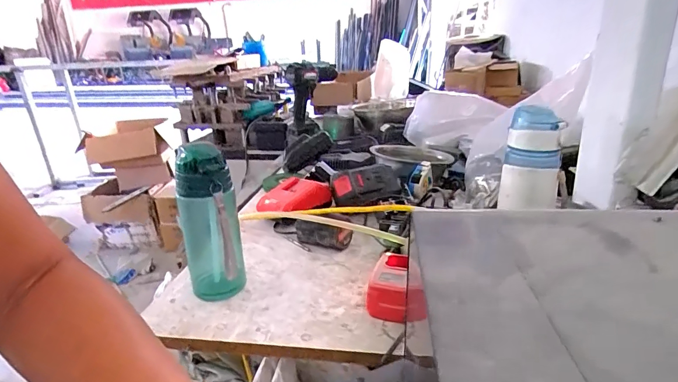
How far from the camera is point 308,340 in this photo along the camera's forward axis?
42.1 centimetres

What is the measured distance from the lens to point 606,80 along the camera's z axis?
0.602 m

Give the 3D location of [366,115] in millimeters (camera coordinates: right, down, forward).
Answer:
(91, -247, 1270)

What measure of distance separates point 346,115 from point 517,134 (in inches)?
36.60

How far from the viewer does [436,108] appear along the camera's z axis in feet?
3.539

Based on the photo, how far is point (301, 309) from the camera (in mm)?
471

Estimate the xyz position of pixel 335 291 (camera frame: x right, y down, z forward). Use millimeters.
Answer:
(-4, 131, 506)

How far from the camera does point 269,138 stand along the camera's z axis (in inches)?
58.58

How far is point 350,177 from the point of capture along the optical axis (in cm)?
70.6

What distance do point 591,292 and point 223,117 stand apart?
155.7 cm

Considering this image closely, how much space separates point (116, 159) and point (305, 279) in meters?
2.218

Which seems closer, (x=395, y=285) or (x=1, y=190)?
(x=1, y=190)

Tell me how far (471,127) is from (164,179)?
6.215ft

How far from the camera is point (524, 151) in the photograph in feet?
1.622

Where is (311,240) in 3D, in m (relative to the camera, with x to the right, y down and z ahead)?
(-0.044, 0.079, 0.620)

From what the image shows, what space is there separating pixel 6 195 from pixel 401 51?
195.5cm

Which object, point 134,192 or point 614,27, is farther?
point 134,192

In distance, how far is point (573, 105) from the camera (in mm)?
664

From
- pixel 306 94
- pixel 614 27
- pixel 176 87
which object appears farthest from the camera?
pixel 176 87

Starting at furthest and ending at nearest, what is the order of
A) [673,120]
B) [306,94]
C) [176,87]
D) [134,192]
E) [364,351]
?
[134,192]
[176,87]
[306,94]
[673,120]
[364,351]

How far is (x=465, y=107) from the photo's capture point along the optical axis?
0.986m

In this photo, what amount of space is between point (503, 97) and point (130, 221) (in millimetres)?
2047

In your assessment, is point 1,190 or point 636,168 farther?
point 636,168
